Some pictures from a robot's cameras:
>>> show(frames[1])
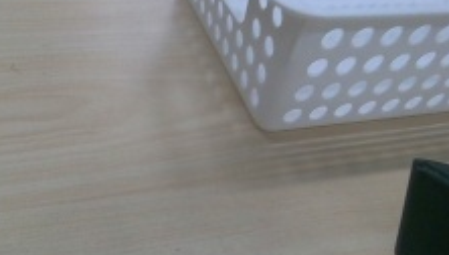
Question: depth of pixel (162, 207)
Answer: 7.3 inches

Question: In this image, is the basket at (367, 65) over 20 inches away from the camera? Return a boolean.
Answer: false

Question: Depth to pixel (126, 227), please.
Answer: 6.9 inches

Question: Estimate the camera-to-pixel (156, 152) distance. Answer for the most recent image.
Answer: 8.1 inches

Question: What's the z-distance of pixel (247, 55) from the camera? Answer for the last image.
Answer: 8.7 inches

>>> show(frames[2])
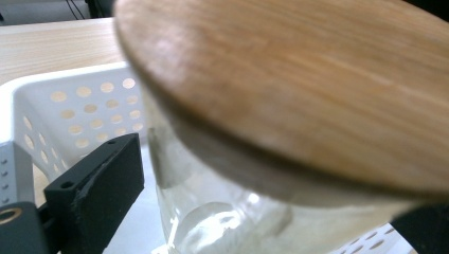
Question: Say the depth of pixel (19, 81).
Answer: 5.0 inches

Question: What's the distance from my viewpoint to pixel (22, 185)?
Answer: 3.7 inches

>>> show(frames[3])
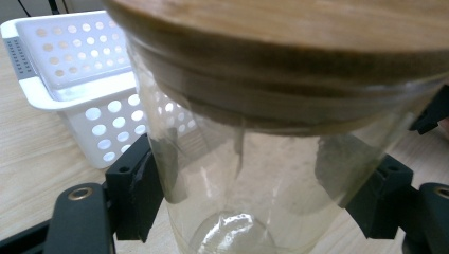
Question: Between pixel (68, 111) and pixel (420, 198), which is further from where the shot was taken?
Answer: pixel (68, 111)

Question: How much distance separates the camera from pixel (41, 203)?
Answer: 6.5 inches

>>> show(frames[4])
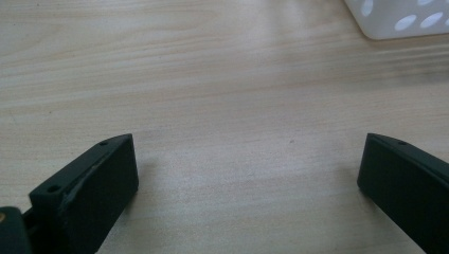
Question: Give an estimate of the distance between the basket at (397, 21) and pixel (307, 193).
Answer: 3.9 inches

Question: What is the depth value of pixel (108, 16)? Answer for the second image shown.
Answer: 30.4 inches

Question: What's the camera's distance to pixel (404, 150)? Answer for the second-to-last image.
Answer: 9.2 inches

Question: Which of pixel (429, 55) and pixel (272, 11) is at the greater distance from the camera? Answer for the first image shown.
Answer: pixel (429, 55)

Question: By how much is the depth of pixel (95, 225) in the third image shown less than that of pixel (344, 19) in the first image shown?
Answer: 4.9 inches

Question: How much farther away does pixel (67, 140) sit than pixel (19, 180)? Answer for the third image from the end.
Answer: 2.8 inches

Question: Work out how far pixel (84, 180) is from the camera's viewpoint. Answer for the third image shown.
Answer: 7.2 inches

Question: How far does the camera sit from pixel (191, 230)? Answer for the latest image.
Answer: 3.5 inches

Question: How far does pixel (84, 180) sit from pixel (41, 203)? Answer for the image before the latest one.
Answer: 1.2 inches

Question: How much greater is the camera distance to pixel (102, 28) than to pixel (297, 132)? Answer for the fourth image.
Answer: 1.3 inches

